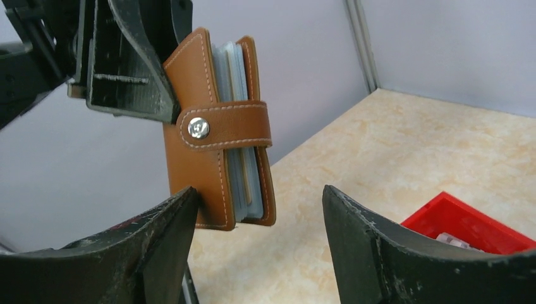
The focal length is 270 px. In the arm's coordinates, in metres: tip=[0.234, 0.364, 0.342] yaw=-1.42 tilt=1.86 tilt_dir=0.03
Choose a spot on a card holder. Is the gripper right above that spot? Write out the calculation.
Card holder: at (229, 126)
Going straight down, the gripper lands at: (260, 191)
Gap right in the picture ≈ 0.002 m
Gap up in the picture ≈ 0.004 m
Picture right, in the arm's axes = (cos(yaw), sin(yaw)) = (cos(-1.42), sin(-1.42)) = (0.150, -0.989)
Picture up, in the arm's axes = (-sin(yaw), cos(yaw)) = (0.989, 0.150)
Move = gap right * picture right + gap up * picture up = 0.002 * (0.150, -0.989) + 0.004 * (0.989, 0.150) = (0.004, -0.001) m
Target = tip + move = (0.234, 0.364) + (0.004, -0.001) = (0.238, 0.363) m
Length of the move = sqrt(0.004^2 + (-0.001)^2) = 0.004 m
Lined up (within 0.02 m)? 0.004 < 0.02, so yes
